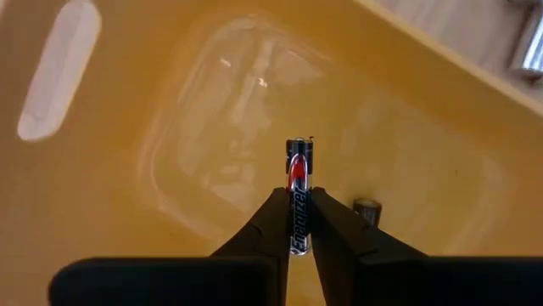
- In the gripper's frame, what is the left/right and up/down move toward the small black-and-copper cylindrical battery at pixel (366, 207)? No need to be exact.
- About 4 centimetres to the right and 2 centimetres down.
